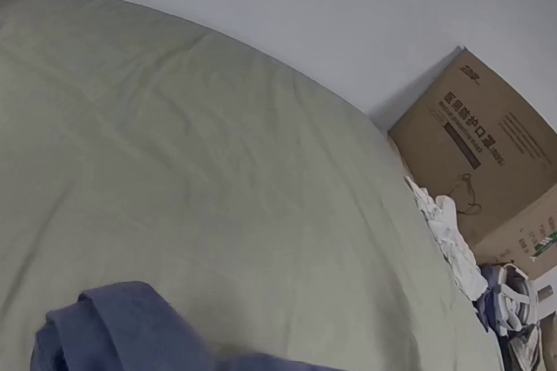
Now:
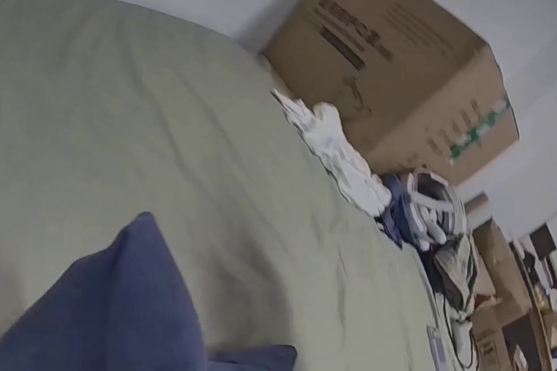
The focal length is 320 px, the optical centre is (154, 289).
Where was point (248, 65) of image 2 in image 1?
[384, 145]
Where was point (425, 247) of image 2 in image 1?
[503, 333]
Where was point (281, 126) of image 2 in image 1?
[413, 210]
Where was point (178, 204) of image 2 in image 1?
[374, 272]
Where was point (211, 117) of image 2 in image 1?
[377, 198]
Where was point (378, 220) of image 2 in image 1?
[474, 304]
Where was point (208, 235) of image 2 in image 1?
[391, 299]
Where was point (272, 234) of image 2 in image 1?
[420, 306]
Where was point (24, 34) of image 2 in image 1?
[233, 80]
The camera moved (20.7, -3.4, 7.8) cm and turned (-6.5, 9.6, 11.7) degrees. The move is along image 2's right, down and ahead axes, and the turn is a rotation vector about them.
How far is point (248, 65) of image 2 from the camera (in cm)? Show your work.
Match in image 1: (384, 145)
Lens distortion: too large to triangulate
Estimated depth: about 71.5 cm
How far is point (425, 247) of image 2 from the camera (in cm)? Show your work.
Match in image 1: (503, 333)
Lens distortion: too large to triangulate
Estimated depth: about 63.5 cm
